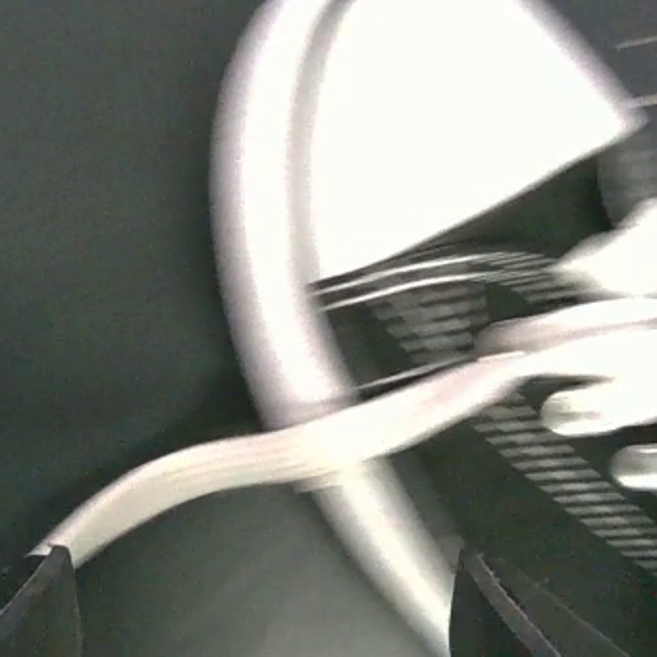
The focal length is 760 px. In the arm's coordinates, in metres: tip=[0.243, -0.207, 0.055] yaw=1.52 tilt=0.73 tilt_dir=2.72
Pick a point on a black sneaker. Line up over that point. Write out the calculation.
Black sneaker: at (471, 253)
Spot straight below the gripper: (182, 568)
Offset right in the image ≈ 0.039 m
Offset up in the image ≈ 0.053 m
Image right, in the arm's axes = (cos(yaw), sin(yaw)) = (cos(1.52), sin(1.52)) = (0.051, 0.999)
Image up, in the arm's axes = (-sin(yaw), cos(yaw)) = (-0.999, 0.051)
Move = offset right * image right + offset up * image up = 0.039 * (0.051, 0.999) + 0.053 * (-0.999, 0.051) = (-0.051, 0.042) m
Goal = tip + move = (0.243, -0.207) + (-0.051, 0.042) = (0.192, -0.165) m
Length of the move = sqrt((-0.051)^2 + 0.042^2) = 0.066 m
Lined up to begin with (within 0.02 m)? 0.066 >= 0.02, so no
